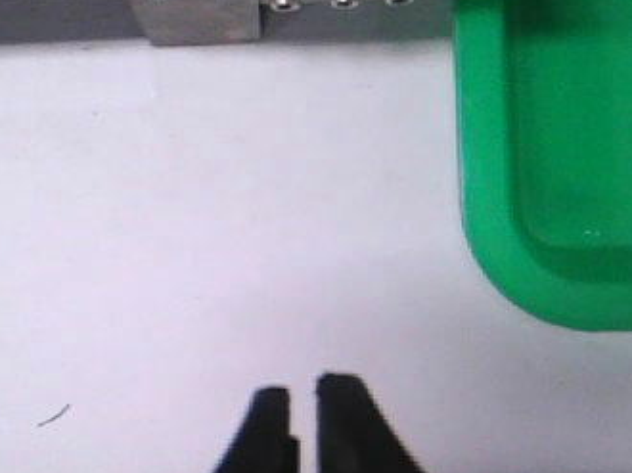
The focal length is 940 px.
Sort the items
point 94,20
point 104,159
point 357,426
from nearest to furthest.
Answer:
point 357,426 < point 94,20 < point 104,159

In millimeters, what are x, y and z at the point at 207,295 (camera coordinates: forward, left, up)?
(280, 32, -18)

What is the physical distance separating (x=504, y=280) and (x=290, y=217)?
67 millimetres

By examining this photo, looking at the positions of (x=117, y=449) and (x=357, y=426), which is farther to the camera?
(x=117, y=449)

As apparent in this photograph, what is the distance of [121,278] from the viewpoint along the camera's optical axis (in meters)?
0.279

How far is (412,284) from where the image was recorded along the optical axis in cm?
28.4

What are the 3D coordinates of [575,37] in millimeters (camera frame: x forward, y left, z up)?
(289, -80, 61)

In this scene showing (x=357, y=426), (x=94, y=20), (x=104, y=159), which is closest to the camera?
(x=357, y=426)

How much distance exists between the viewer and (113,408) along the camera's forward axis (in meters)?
0.277

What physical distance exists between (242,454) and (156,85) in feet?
0.671

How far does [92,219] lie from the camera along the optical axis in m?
0.279

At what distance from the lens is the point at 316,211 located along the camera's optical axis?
28.4 centimetres

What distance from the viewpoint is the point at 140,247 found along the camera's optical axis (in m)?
0.280

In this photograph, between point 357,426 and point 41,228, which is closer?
point 357,426

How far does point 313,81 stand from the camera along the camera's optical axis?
28.6 centimetres

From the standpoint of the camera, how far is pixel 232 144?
0.283m

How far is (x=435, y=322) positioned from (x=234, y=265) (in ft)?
0.205

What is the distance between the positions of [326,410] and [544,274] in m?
0.163

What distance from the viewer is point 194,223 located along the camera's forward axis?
28.1 centimetres

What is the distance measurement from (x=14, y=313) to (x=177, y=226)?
53 millimetres

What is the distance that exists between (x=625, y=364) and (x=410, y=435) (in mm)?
68

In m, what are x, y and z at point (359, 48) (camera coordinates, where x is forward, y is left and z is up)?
(0.287, -0.013, 0.058)
